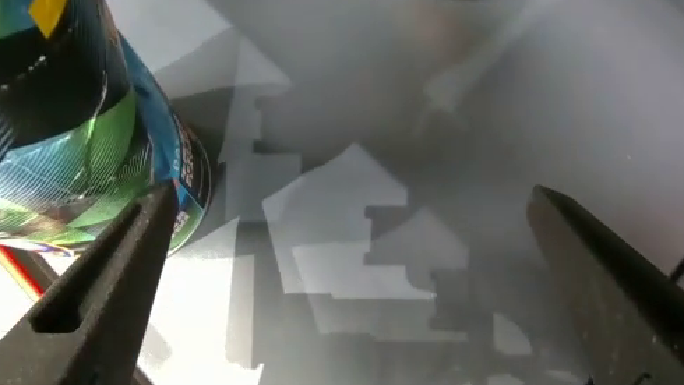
Which of these two is further from the camera: the spot at pixel column 441, row 293, the spot at pixel column 191, row 13? the spot at pixel column 191, row 13
So how far away from us is the spot at pixel column 278, row 331 in this picture? 6.9 inches
How far away does the spot at pixel column 553, row 328 sit from the point where this was shot? 7.4 inches
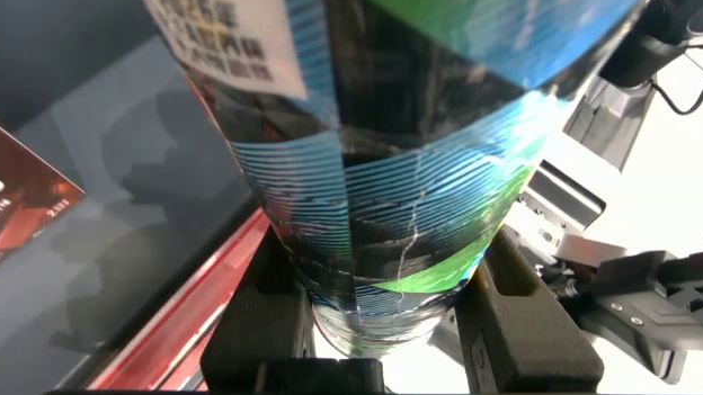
Which of these two is further from the camera: the spot at pixel column 151, row 380, the spot at pixel column 331, row 252? the spot at pixel column 151, row 380
So how far away from us is the spot at pixel column 199, row 245 in this picture? 7.8 inches
How far away does the spot at pixel column 597, row 221 sit from the point where this was shot? 16.5 inches
